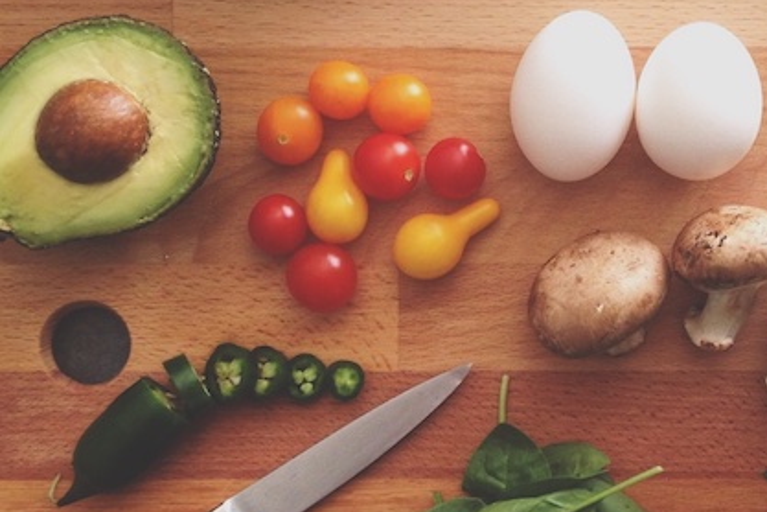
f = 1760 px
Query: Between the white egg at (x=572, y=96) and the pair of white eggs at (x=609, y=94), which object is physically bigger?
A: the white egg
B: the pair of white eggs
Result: B
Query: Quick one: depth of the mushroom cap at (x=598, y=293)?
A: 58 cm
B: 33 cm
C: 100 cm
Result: A
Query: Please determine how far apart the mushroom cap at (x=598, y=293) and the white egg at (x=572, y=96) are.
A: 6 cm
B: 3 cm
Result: A
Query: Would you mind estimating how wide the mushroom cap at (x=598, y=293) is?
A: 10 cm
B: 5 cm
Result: B
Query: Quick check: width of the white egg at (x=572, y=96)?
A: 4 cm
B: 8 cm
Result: A
